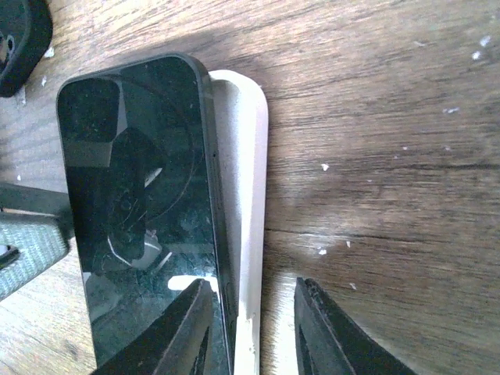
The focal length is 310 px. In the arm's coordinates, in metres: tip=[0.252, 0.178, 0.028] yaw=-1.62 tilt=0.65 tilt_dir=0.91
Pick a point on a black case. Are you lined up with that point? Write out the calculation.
Black case: pixel (25, 19)
Going straight down, the gripper lands at: (263, 290)
Offset right in the image ≈ -0.140 m
Offset up in the image ≈ 0.116 m
Image right, in the arm's axes = (cos(yaw), sin(yaw)) = (cos(-1.62), sin(-1.62)) = (-0.049, -0.999)
Image up, in the arm's axes = (-sin(yaw), cos(yaw)) = (0.999, -0.049)
Move = offset right * image right + offset up * image up = -0.140 * (-0.049, -0.999) + 0.116 * (0.999, -0.049) = (0.123, 0.134) m
Goal = tip + move = (0.252, 0.178) + (0.123, 0.134) = (0.375, 0.312) m
Distance to move = sqrt(0.123^2 + 0.134^2) = 0.182 m
Lined up (within 0.02 m)? 0.182 >= 0.02, so no
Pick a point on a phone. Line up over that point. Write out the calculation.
Phone: pixel (137, 120)
Going straight down, the gripper lands at: (263, 290)
Offset right in the image ≈ -0.044 m
Offset up in the image ≈ 0.057 m
Image right, in the arm's axes = (cos(yaw), sin(yaw)) = (cos(-1.62), sin(-1.62)) = (-0.049, -0.999)
Image up, in the arm's axes = (-sin(yaw), cos(yaw)) = (0.999, -0.049)
Move = offset right * image right + offset up * image up = -0.044 * (-0.049, -0.999) + 0.057 * (0.999, -0.049) = (0.059, 0.041) m
Goal = tip + move = (0.252, 0.178) + (0.059, 0.041) = (0.311, 0.219) m
Distance to move = sqrt(0.059^2 + 0.041^2) = 0.072 m
Lined up to begin with (within 0.02 m)? 0.072 >= 0.02, so no
